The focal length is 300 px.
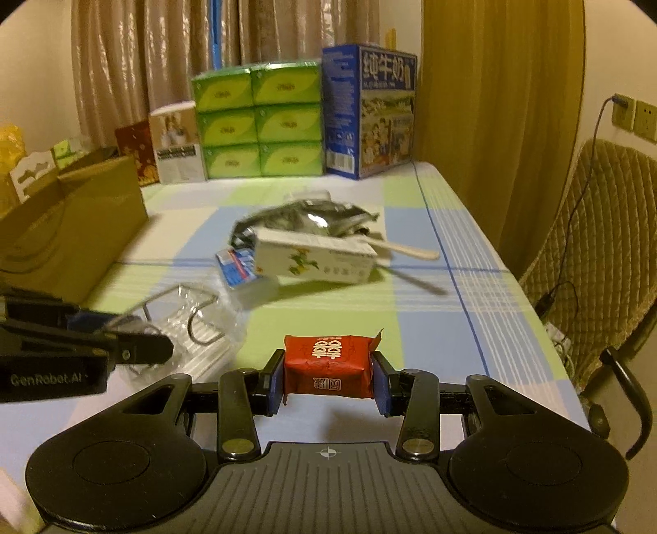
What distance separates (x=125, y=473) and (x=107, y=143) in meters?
2.172

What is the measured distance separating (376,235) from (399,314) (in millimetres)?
155

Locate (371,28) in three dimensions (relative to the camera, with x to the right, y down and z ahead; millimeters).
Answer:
(222, -1246, 1093)

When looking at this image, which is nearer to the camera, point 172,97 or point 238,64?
point 238,64

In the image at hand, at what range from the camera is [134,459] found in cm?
4.6

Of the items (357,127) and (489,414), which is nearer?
(489,414)

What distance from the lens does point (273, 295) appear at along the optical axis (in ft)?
1.068

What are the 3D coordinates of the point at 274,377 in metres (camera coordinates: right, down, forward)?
(-0.019, 0.033, 0.105)

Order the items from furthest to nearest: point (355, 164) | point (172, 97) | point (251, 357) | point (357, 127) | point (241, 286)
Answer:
point (172, 97) > point (355, 164) > point (357, 127) > point (241, 286) > point (251, 357)

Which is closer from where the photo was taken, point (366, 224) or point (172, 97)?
point (366, 224)

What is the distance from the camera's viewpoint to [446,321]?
29.3cm

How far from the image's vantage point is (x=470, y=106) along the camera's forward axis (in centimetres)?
60.6

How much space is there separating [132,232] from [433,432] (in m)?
0.538

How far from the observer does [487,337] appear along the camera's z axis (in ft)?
0.892

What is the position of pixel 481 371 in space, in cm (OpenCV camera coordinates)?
(13.8, 7.7, 24.0)

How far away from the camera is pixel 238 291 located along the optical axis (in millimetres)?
301

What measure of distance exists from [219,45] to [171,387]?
1665 millimetres

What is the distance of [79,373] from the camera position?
0.090 m

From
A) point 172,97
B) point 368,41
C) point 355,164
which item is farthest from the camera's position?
point 172,97

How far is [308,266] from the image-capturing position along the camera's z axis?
0.313 meters

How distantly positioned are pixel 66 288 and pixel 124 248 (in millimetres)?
157

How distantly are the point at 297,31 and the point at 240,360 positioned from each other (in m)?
1.545

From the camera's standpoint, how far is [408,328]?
28.8 centimetres
